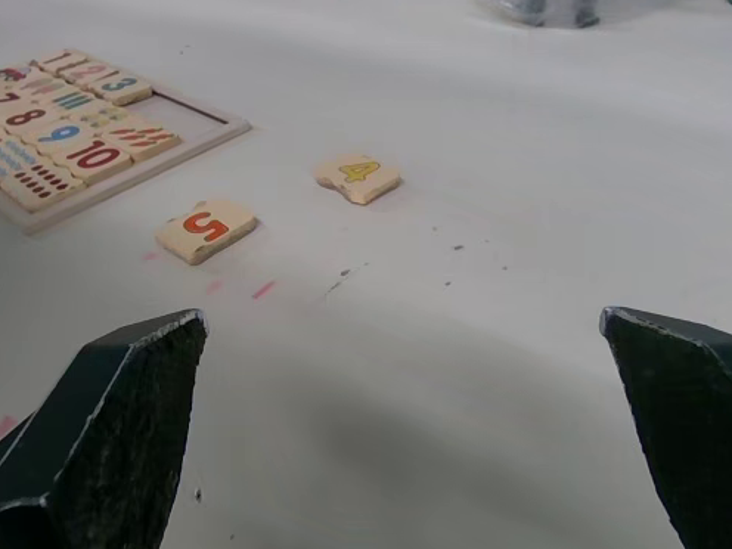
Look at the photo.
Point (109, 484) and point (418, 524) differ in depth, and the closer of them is point (109, 484).
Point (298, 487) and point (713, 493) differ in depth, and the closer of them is point (713, 493).
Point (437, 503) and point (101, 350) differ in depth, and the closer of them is point (101, 350).
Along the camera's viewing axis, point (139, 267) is 0.221 meters out.
